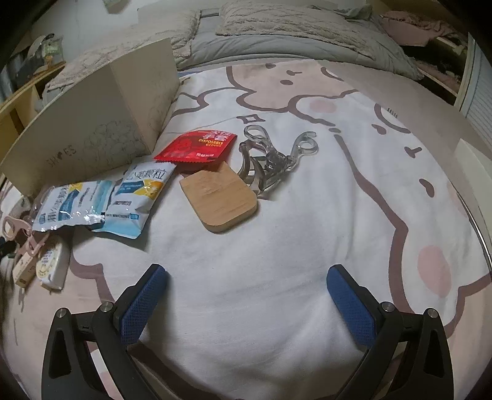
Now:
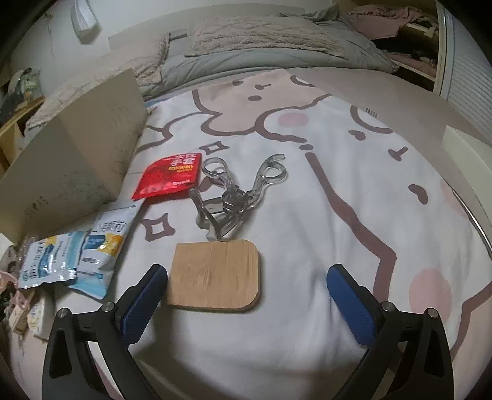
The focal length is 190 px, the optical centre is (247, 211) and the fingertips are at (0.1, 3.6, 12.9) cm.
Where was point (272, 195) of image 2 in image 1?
[306, 164]
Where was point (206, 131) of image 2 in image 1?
[242, 104]
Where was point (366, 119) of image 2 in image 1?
[388, 117]
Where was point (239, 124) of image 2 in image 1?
[273, 102]
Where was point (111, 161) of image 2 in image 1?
[149, 117]
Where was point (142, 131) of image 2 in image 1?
[176, 97]
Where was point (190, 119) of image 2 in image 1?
[224, 92]
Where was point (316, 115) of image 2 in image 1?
[343, 106]
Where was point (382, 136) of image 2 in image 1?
[401, 134]
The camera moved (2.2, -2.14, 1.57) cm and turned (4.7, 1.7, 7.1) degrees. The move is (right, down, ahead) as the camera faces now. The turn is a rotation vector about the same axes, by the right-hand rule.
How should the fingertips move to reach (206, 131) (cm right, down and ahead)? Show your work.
In image 1: (242, 104)
Lens distortion: noticeable, but triangulation still works here
With the camera's turn undone = (242, 104) rotated by (-4.7, -1.7, -7.1) degrees = (225, 125)
Disparity in x = 225 - 206 = 19 px
Pixels from centre = 225 - 247 = -22 px
Depth = (focal length × move right - pixels from centre × move ahead) / disparity = (190 × 2.2 - (-22) × 1.57) / 19 = (418 - (-34.54)) / 19 = 452.54 / 19 = 23.8 cm
Right of the camera ≈ -5.6 cm
Down from the camera ≈ -10.9 cm
From the fingertips = (right, down, depth) - fingertips = (-5.6, -10.9, 23.8) - (0.1, 3.6, 12.9) = (-5.7, -14.5, 10.9) cm
Between the fingers? no
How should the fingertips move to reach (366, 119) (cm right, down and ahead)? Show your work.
In image 1: (388, 117)
Lens distortion: too large to triangulate
Estimated depth ≈ 19.3 cm
Right of the camera ≈ 15.7 cm
Down from the camera ≈ -12.2 cm
From the fingertips = (right, down, depth) - fingertips = (15.7, -12.2, 19.3) - (0.1, 3.6, 12.9) = (15.6, -15.8, 6.4) cm
Between the fingers? no
